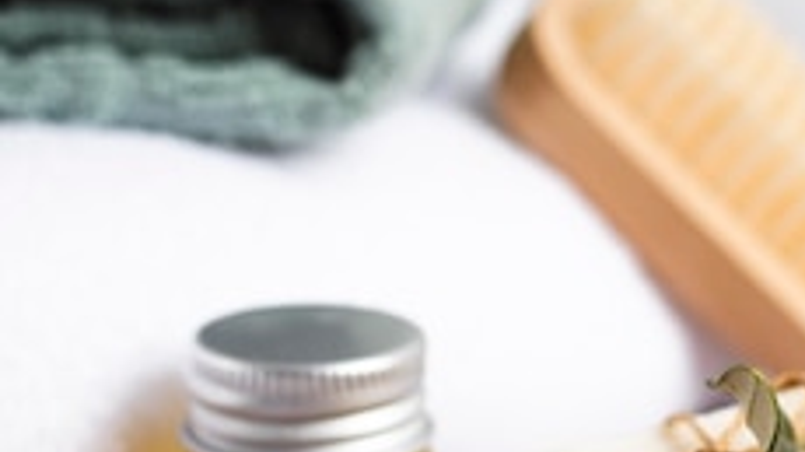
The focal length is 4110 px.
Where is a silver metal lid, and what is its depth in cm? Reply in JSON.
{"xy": [306, 390], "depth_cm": 59.5}
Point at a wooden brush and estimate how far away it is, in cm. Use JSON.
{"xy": [740, 173], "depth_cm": 73.9}
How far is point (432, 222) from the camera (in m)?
0.699
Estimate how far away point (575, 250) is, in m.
0.717
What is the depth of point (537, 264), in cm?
70.6
